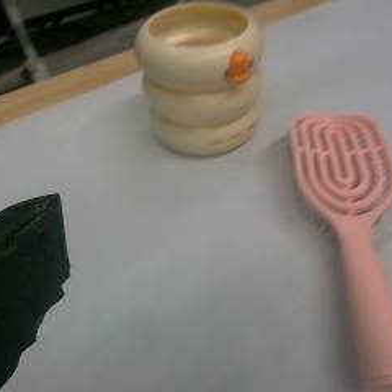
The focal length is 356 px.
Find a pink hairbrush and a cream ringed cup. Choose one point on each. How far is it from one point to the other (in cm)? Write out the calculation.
Pink hairbrush: at (352, 213), depth ≈ 23.9 cm
Cream ringed cup: at (201, 77), depth ≈ 25.6 cm
Gap in the image plane ≈ 14.1 cm
Depth gap = 25.6 - 23.9 = 1.7 cm
Total distance = sqrt(gap in the image plane^2 + depth gap^2) = sqrt(14.1^2 + 1.7^2) = 14.2 cm
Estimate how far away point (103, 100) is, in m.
0.387
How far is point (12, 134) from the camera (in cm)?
35.6
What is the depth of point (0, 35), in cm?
149.1
